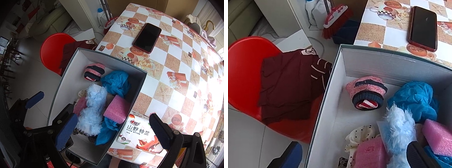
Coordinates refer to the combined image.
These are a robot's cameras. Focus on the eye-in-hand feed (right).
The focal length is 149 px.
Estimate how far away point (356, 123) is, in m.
0.27
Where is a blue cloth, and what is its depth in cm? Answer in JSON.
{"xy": [415, 98], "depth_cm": 20.6}
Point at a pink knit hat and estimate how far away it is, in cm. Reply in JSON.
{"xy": [367, 93], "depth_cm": 22.8}
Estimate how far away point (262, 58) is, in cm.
51.2
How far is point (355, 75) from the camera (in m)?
0.29
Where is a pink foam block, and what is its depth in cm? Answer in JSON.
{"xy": [440, 139], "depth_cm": 15.7}
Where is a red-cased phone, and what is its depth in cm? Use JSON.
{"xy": [422, 28], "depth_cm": 32.0}
